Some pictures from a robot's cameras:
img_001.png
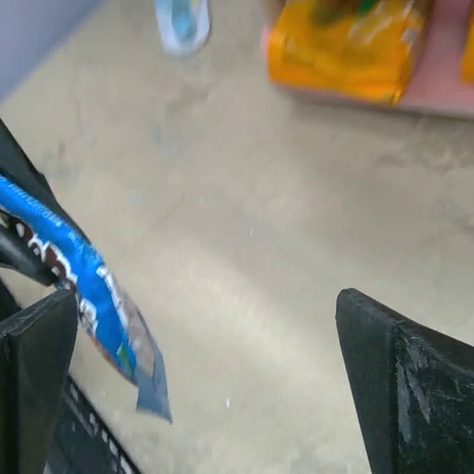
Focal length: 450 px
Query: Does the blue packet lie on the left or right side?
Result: Left.
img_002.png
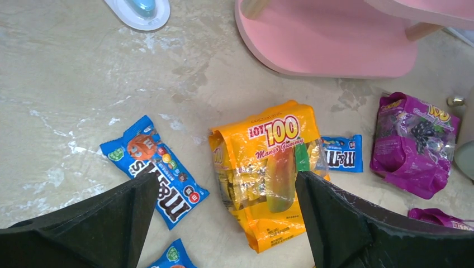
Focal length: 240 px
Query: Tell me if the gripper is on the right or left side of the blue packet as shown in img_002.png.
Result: Right.
